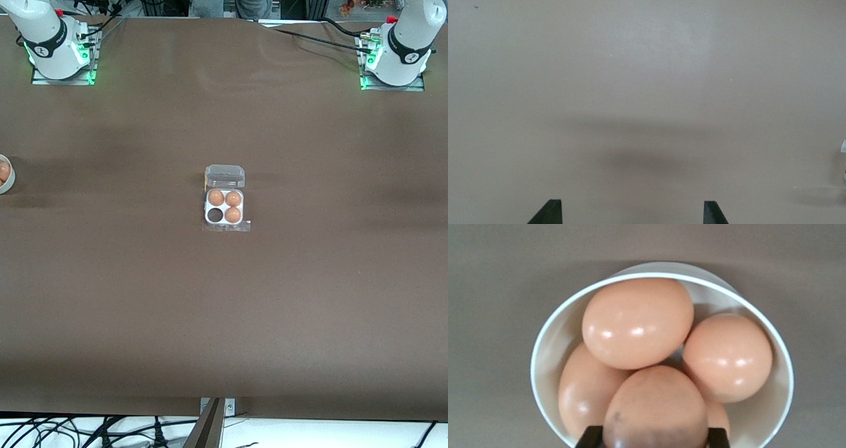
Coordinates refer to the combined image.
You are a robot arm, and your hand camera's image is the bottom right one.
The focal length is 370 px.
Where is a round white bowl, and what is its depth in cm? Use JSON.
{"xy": [773, 412], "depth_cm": 17.7}
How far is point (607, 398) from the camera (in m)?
0.17
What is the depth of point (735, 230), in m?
0.18
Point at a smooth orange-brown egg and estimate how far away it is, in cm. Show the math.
Position in the image: (656, 433)
Endpoints: (605, 420), (705, 445)
Span in the image = sqrt((705 - 605)**2 + (445 - 420)**2) = 103 px
Physical span ~ 3.9 cm
Depth = focal length * physical span / span in the image = 370 * 3.9 / 103 = 14.0 cm
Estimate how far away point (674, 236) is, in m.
0.18
